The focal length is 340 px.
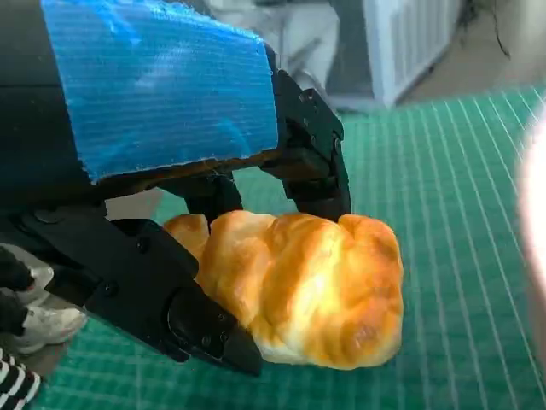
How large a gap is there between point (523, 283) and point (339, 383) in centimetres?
9.4

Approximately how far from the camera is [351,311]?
0.355 ft

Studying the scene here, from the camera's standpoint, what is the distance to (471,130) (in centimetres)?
23.6

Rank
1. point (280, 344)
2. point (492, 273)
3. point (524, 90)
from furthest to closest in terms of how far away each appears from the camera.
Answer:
point (524, 90), point (492, 273), point (280, 344)

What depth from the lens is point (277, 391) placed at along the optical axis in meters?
0.148

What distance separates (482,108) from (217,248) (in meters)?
0.240

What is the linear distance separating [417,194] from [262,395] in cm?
14.5

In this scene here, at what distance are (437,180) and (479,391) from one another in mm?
124

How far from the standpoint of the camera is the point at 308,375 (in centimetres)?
14.8

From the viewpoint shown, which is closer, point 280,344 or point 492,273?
point 280,344

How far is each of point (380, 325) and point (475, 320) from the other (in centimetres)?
6.9

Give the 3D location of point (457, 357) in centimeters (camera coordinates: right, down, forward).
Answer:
(7.6, 6.1, 13.5)

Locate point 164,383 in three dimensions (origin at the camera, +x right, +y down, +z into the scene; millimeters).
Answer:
(-54, 89, 167)

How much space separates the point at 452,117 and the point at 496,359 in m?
0.184

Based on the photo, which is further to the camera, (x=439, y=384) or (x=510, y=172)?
(x=510, y=172)

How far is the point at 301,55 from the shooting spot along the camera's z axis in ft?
3.885

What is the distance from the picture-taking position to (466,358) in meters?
0.134

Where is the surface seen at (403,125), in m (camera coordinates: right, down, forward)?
(0.104, -0.064, 0.263)

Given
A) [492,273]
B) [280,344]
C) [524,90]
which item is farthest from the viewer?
[524,90]

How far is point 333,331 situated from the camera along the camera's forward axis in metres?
0.111

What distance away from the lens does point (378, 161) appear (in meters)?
0.241

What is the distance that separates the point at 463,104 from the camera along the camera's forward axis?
0.857ft

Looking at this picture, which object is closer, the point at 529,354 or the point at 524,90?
the point at 529,354
